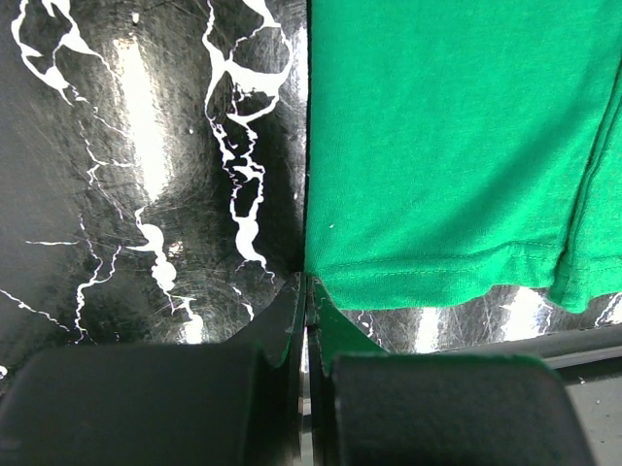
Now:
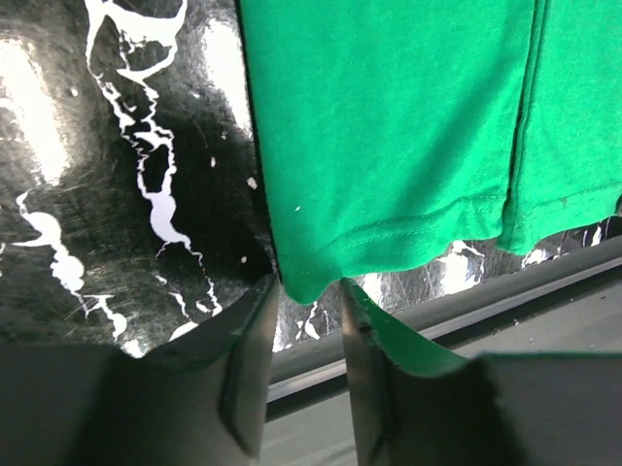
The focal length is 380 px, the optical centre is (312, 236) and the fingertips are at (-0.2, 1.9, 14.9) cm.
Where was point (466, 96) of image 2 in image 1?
[532, 140]
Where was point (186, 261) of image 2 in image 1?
[260, 278]
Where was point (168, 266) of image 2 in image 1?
[244, 280]
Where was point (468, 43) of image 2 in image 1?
[541, 86]
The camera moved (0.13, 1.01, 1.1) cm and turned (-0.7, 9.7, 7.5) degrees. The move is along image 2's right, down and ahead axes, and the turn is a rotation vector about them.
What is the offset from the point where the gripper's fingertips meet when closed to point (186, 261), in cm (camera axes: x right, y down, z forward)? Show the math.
Match in image 1: (260, 278)
Lens distortion: small
Corrected for the turn = (260, 278) rotated by (0.7, -9.7, -7.5) degrees = (199, 286)
Disparity in y = 286 - 261 = 25 px
Pixels from centre = 286 - 236 = 50 px
Depth = (focal length * move down - pixels from centre * move ahead) / disparity = (380 * 1.01 - 50 * 1.1) / 25 = (383.8 - 55) / 25 = 328.8 / 25 = 13.2 cm
Right of the camera = (x - centre x) * depth / focal length = (186 - 312) * 13.2 / 380 = -4.4 cm
Down from the camera = (y - centre y) * depth / focal length = (261 - 236) * 13.2 / 380 = 0.9 cm
From the fingertips = (right, down, depth) - fingertips = (-4.4, 0.9, 13.2) - (-0.2, 1.9, 14.9) = (-4.2, -1.0, -1.7) cm
Between the fingers? no
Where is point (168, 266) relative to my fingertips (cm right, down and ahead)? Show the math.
Match in image 1: (244, 280)
Lens distortion: small
Corrected for the turn = (244, 280) rotated by (0.7, -9.7, -7.5) degrees = (182, 290)
Disparity in y = 290 - 266 = 24 px
Pixels from centre = 290 - 236 = 54 px
Depth = (focal length * move down - pixels from centre * move ahead) / disparity = (380 * 1.01 - 54 * 1.1) / 24 = (383.8 - 59.4) / 24 = 324.4 / 24 = 13.5 cm
Right of the camera = (x - centre x) * depth / focal length = (168 - 312) * 13.5 / 380 = -5.1 cm
Down from the camera = (y - centre y) * depth / focal length = (266 - 236) * 13.5 / 380 = 1.1 cm
From the fingertips = (right, down, depth) - fingertips = (-5.1, 1.1, 13.5) - (-0.2, 1.9, 14.9) = (-4.9, -0.8, -1.4) cm
Between the fingers? maybe
